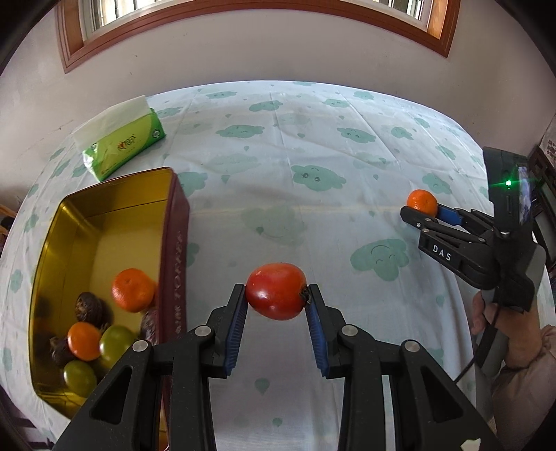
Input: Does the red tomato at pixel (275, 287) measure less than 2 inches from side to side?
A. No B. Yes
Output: B.
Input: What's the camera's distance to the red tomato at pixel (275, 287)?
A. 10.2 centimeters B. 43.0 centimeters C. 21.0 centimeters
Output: A.
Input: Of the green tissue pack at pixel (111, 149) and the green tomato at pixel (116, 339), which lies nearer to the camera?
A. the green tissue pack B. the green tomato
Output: B.
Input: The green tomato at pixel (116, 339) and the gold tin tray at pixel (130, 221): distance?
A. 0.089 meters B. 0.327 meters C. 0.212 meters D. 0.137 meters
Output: D.
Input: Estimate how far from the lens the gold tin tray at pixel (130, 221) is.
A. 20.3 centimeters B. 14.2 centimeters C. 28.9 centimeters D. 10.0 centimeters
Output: A.
